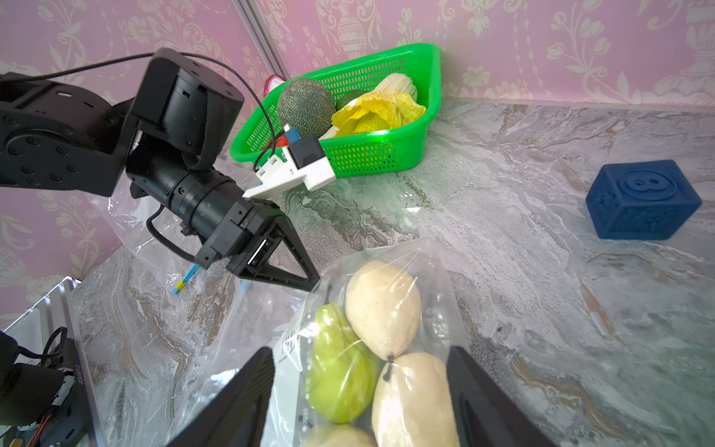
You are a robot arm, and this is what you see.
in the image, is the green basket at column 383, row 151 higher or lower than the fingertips higher
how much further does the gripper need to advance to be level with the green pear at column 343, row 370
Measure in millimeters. 72 mm
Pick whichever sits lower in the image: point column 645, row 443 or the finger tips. point column 645, row 443
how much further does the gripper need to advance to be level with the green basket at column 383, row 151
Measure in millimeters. 320 mm
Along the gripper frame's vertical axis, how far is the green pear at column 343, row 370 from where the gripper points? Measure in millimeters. down: 110 mm
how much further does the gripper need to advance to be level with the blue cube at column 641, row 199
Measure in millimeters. 154 mm
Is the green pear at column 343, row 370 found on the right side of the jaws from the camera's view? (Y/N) N
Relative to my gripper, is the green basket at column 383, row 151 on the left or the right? right
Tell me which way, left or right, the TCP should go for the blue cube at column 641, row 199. right
